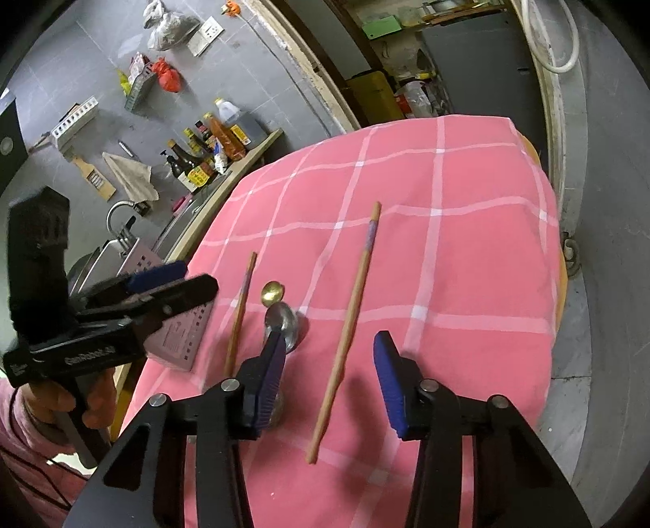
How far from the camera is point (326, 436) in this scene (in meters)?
0.134

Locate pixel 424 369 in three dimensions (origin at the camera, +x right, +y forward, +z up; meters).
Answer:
(0.056, 0.127, -0.055)

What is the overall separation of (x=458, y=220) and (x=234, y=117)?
0.859 meters

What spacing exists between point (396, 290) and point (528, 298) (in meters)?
0.092

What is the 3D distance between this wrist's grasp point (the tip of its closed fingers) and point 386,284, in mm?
70

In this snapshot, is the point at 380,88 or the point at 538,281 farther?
the point at 380,88

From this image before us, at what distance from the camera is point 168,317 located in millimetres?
117

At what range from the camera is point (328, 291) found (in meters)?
0.205

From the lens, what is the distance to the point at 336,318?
0.184 metres

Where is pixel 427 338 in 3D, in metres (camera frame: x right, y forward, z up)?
(0.061, 0.137, -0.039)

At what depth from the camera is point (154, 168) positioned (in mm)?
865

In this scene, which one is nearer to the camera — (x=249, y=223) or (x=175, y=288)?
(x=175, y=288)

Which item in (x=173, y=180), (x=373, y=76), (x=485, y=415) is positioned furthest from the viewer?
(x=373, y=76)

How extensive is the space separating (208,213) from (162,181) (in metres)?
0.584

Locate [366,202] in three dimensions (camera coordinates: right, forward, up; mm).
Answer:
(42, 247, 73)

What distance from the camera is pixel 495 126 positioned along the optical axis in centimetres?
21.5

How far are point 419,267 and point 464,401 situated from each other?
11.4 centimetres

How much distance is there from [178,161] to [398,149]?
996 mm

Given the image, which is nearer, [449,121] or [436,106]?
[449,121]

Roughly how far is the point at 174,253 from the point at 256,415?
650 mm

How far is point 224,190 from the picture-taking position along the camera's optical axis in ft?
2.120

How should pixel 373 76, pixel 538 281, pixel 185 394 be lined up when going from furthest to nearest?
pixel 373 76, pixel 185 394, pixel 538 281

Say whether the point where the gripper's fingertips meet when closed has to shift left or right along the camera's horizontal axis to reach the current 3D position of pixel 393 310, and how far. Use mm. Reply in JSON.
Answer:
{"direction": "right", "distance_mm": 43}

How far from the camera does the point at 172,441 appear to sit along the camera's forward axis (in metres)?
0.052

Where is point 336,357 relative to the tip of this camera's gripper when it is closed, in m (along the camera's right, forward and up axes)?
(0.007, 0.032, -0.020)

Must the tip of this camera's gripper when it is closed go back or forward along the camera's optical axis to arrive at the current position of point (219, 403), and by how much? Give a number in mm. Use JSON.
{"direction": "back", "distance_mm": 63}

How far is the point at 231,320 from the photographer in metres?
0.254
